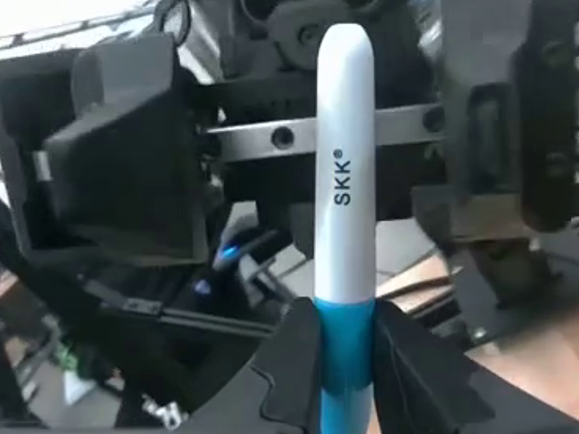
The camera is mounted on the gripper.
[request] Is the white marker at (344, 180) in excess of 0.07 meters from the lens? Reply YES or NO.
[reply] YES.
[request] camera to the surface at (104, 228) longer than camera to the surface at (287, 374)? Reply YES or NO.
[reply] YES.
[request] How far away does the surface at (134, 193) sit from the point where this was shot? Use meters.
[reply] 0.124 meters.
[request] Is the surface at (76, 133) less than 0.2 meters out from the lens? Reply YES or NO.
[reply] YES.
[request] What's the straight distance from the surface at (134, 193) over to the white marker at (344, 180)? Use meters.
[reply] 0.056 meters.
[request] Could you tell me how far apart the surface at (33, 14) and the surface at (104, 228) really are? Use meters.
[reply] 4.168 meters.
